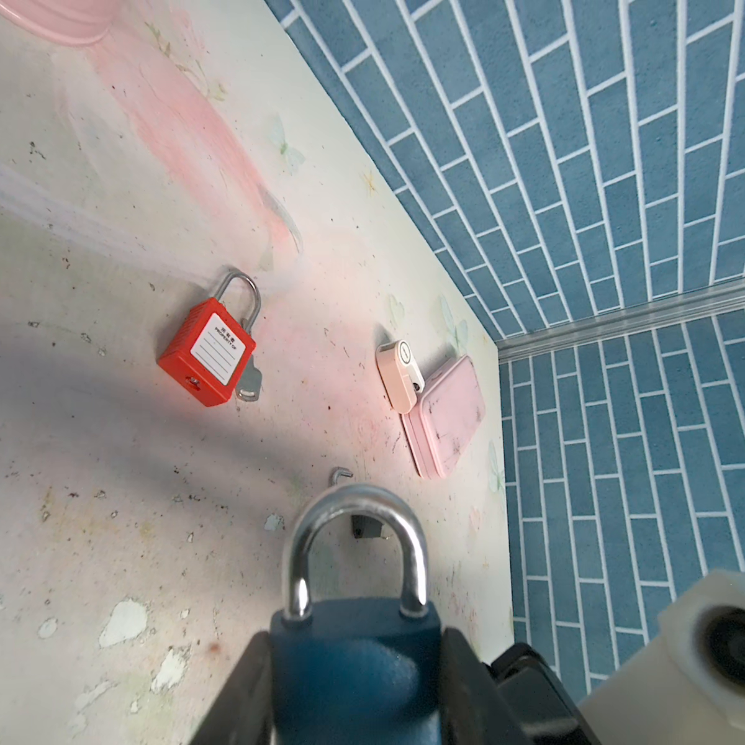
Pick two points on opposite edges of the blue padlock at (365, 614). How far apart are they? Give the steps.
Physical size ≈ 3.5 cm
Opposite edges: (274, 614), (437, 614)
Size in pixels = 437 - 274 = 163 px
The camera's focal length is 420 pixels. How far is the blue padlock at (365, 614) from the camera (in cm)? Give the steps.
Depth = focal length * physical size / size in pixels = 420 * 3.5 / 163 = 9.0 cm
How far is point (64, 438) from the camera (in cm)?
18.8
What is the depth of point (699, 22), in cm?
37.9
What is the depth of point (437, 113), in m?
0.47
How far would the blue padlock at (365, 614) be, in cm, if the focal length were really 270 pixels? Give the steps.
Depth = focal length * physical size / size in pixels = 270 * 3.5 / 163 = 5.8 cm
